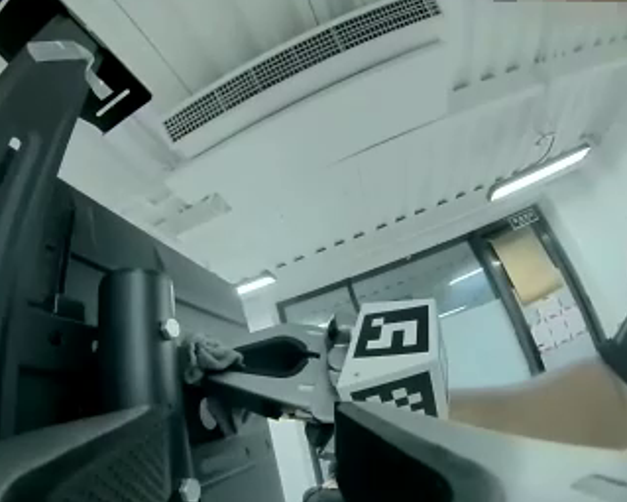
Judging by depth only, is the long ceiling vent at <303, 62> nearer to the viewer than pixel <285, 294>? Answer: Yes
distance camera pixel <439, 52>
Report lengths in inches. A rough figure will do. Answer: Roughly 51in.
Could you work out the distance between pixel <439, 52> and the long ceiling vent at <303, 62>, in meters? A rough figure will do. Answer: 0.68m or so.
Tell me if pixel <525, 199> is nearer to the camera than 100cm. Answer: No
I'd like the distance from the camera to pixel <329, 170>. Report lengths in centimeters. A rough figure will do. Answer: That's 206cm.
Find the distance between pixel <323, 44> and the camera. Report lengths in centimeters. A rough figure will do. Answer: 116cm, roughly.
